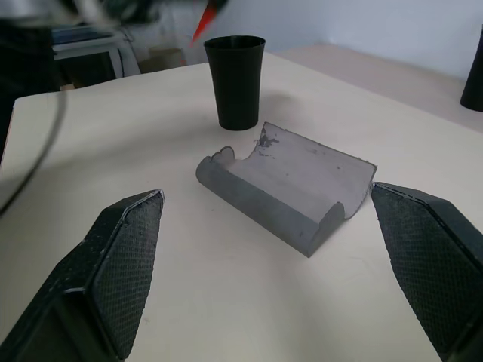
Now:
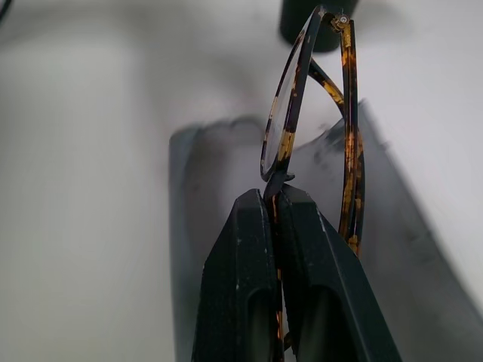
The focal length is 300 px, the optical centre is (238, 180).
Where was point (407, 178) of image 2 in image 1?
[295, 181]
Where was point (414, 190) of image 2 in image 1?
[299, 185]
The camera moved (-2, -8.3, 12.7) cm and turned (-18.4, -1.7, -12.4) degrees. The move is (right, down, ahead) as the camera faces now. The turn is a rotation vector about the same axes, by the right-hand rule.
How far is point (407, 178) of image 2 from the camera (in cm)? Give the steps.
Match in image 1: (295, 181)
Lens distortion: small
With the camera's turn undone = (295, 181) rotated by (18.4, 1.7, 12.4) degrees = (316, 96)
Shift in x = 316 − 407 = -91 px
Pixels from centre = 316 − 238 = 78 px
Depth = (focal length × move right − pixels from centre × move ahead) / shift = (300 × (-2) − 78 × 12.7) / (-91) = (-600 − 990.6) / (-91) = -1590.6 / (-91) = 17.5 cm
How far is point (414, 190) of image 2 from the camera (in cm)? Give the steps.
Match in image 1: (299, 185)
Lens distortion: small
With the camera's turn undone = (299, 185) rotated by (18.4, 1.7, 12.4) degrees = (319, 101)
Shift in x = 319 − 414 = -95 px
Pixels from centre = 319 − 238 = 81 px
Depth = (focal length × move right − pixels from centre × move ahead) / shift = (300 × (-2) − 81 × 12.7) / (-95) = (-600 − 1028.7) / (-95) = -1628.7 / (-95) = 17.1 cm
